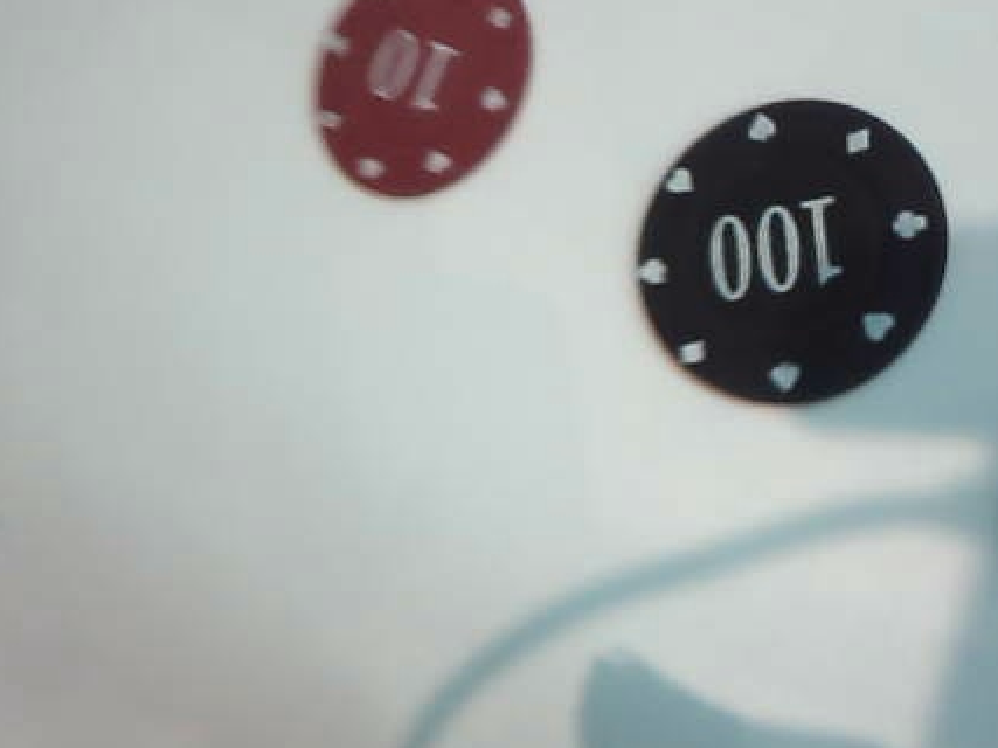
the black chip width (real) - 3.8 cm
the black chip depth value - 13.3 cm
